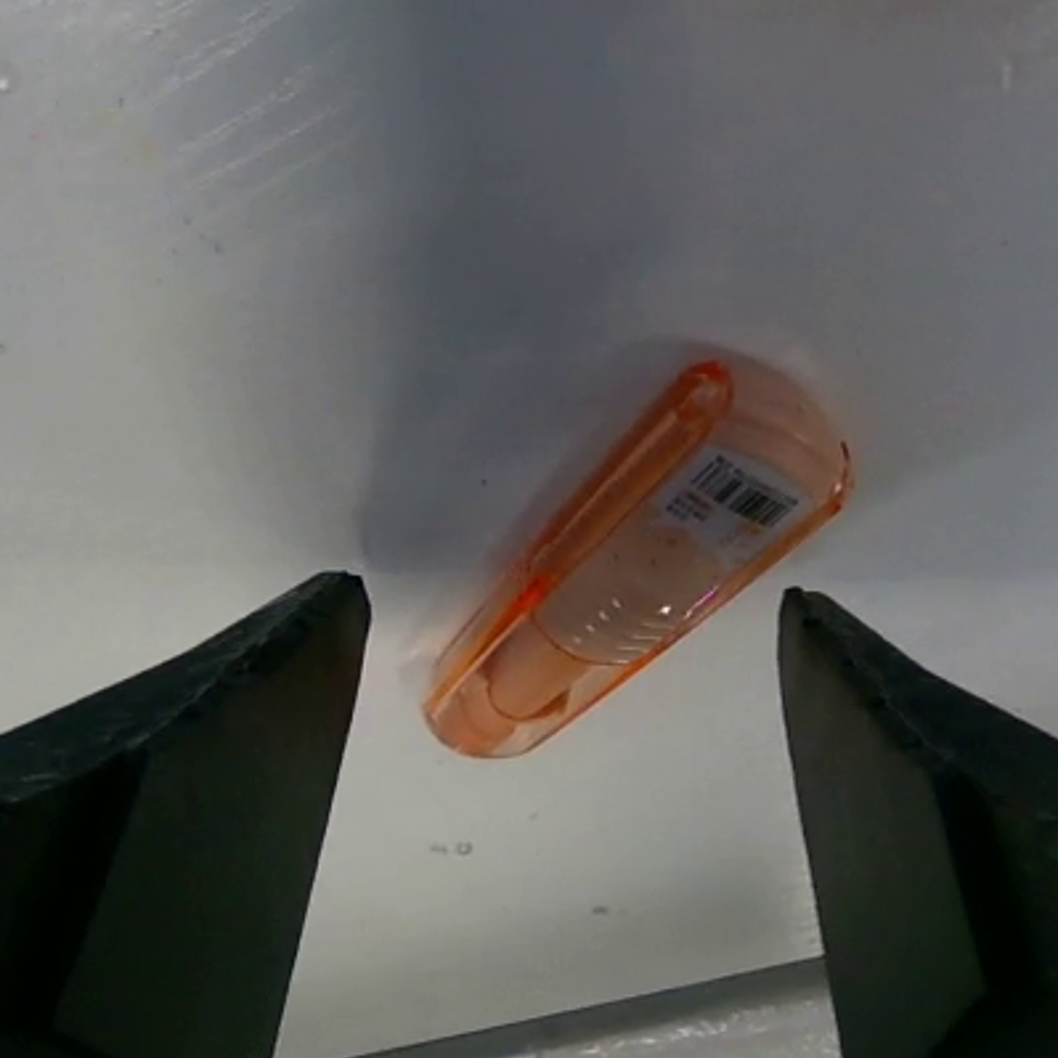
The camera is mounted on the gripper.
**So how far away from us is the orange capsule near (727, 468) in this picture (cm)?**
13 centimeters

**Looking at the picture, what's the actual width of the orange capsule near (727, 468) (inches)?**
1 inch

